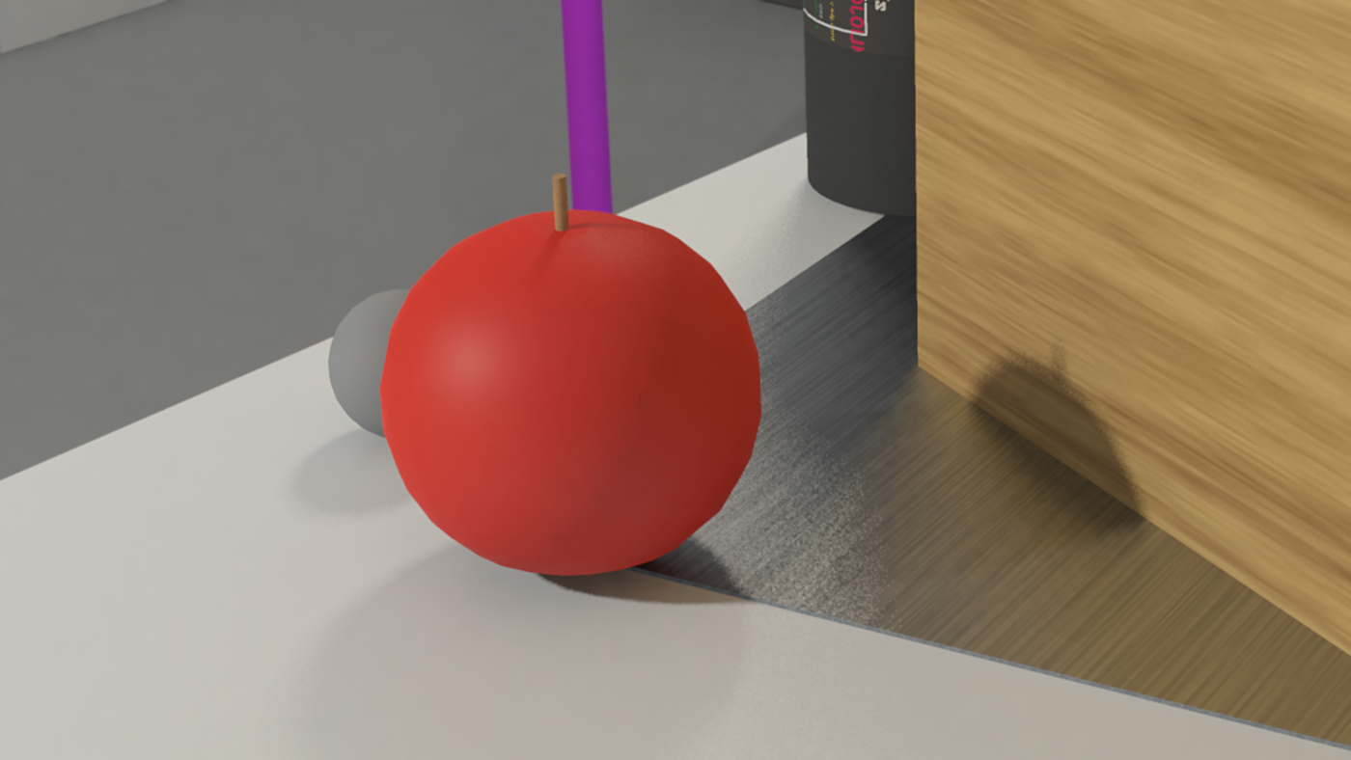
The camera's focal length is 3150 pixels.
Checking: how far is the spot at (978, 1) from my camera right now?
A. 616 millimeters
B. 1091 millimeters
A.

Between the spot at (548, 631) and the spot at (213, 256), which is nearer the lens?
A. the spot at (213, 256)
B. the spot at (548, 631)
B.

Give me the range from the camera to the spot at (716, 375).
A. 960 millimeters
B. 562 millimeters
B.

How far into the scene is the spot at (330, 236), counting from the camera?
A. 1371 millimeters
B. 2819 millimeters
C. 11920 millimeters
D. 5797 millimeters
B.

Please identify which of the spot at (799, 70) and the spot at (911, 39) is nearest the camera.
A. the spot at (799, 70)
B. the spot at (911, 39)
B.

